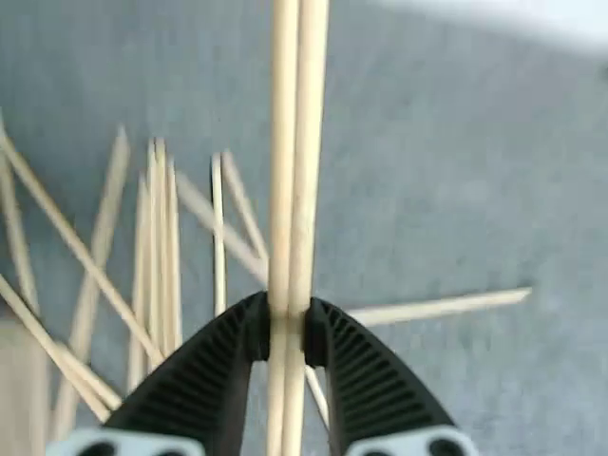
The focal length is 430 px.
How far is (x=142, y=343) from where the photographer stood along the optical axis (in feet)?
0.843

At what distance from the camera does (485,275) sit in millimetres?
319

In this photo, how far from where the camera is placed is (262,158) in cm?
30.1

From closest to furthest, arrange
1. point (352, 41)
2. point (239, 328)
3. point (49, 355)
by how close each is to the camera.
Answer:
point (239, 328) → point (49, 355) → point (352, 41)

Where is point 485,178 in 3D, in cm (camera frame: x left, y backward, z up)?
(-13.4, -33.8, 4.0)

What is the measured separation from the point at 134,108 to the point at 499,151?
27.6 centimetres

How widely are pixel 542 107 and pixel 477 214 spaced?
121 millimetres

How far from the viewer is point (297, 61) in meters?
0.102

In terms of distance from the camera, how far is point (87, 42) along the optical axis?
28.9 cm

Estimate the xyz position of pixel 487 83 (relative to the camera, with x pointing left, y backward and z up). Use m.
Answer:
(-0.143, -0.358, 0.121)

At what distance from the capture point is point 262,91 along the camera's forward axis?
310mm

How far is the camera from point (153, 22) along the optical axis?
0.302m

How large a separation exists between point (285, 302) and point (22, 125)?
246 mm

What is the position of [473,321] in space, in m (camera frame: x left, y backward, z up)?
(-0.113, -0.308, -0.067)

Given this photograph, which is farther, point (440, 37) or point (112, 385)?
point (440, 37)

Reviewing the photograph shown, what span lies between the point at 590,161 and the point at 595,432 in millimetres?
215

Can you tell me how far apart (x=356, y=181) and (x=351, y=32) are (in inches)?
4.79

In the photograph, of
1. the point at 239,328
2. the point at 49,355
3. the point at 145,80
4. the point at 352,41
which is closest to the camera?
the point at 239,328

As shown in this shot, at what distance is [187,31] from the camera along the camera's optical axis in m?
0.306

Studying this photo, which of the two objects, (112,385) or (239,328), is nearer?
(239,328)

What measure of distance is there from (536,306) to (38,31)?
39.9cm

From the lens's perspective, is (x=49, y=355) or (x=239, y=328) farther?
(x=49, y=355)

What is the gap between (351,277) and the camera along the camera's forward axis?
295mm
